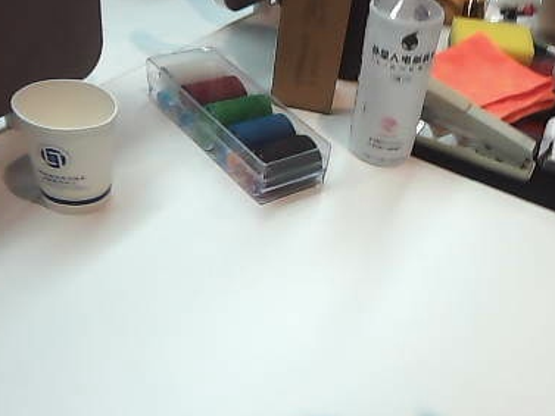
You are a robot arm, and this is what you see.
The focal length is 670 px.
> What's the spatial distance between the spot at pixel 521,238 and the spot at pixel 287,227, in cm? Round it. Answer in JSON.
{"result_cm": 22}
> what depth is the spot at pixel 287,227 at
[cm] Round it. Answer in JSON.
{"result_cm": 57}
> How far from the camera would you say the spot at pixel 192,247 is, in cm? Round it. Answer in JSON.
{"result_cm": 54}
